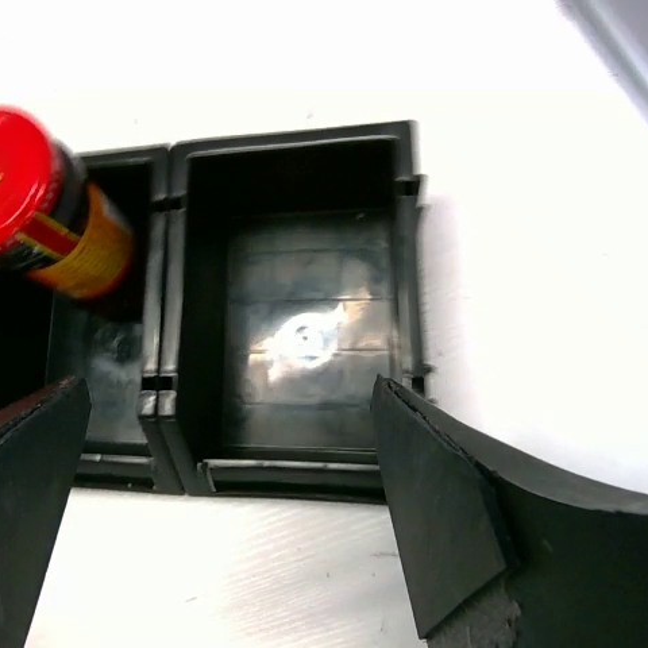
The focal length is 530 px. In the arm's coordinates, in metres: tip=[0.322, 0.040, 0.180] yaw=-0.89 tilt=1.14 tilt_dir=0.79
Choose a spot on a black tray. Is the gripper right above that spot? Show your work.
Black tray: pixel (292, 304)
Going straight down, the gripper lands at: (308, 428)
Offset right in the picture: about -0.008 m
Offset up in the picture: about 0.074 m
Picture right, in the arm's axes = (cos(yaw), sin(yaw)) = (cos(-0.89), sin(-0.89)) = (0.629, -0.777)
Picture up, in the arm's axes = (-sin(yaw), cos(yaw)) = (0.777, 0.629)
Move = offset right * picture right + offset up * picture up = -0.008 * (0.629, -0.777) + 0.074 * (0.777, 0.629) = (0.052, 0.053) m
New position = tip + move = (0.322, 0.040) + (0.052, 0.053) = (0.374, 0.093) m
Length of the move = sqrt(0.052^2 + 0.053^2) = 0.074 m
Lined up (within 0.02 m)? 0.074 >= 0.02, so no
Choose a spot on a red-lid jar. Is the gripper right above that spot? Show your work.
Red-lid jar: pixel (6, 199)
Going straight down, the gripper lands at: (308, 428)
Offset right in the picture: about -0.103 m
Offset up in the picture: about 0.084 m
Picture right, in the arm's axes = (cos(yaw), sin(yaw)) = (cos(-0.89), sin(-0.89)) = (0.629, -0.777)
Picture up, in the arm's axes = (-sin(yaw), cos(yaw)) = (0.777, 0.629)
Move = offset right * picture right + offset up * picture up = -0.103 * (0.629, -0.777) + 0.084 * (0.777, 0.629) = (0.000, 0.133) m
New position = tip + move = (0.322, 0.040) + (0.000, 0.133) = (0.322, 0.173) m
Length of the move = sqrt(0.000^2 + 0.133^2) = 0.133 m
Lined up (within 0.02 m)? 0.133 >= 0.02, so no
